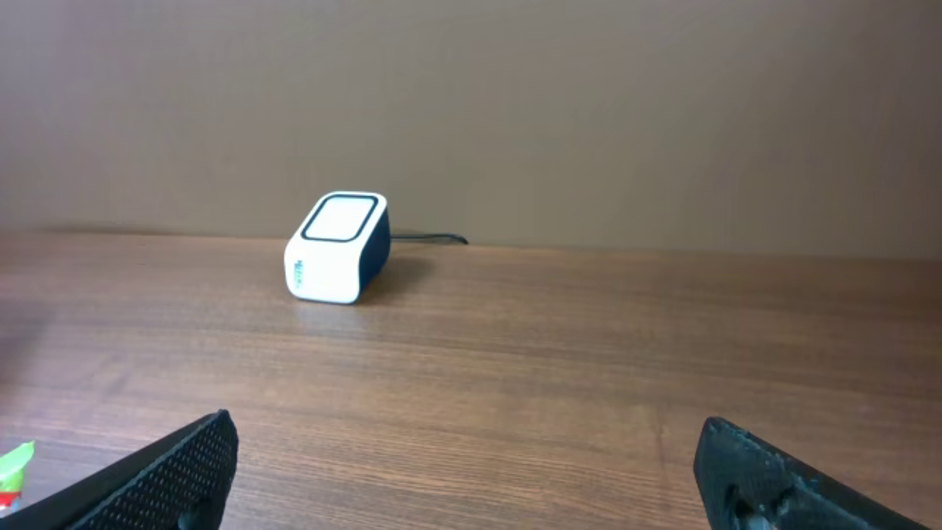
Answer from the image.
> If we only count the gripper's forward direction, how far is the white barcode scanner from the fingertips?
about 39.1 cm
> To center the gripper on the white barcode scanner, go left or right?
left
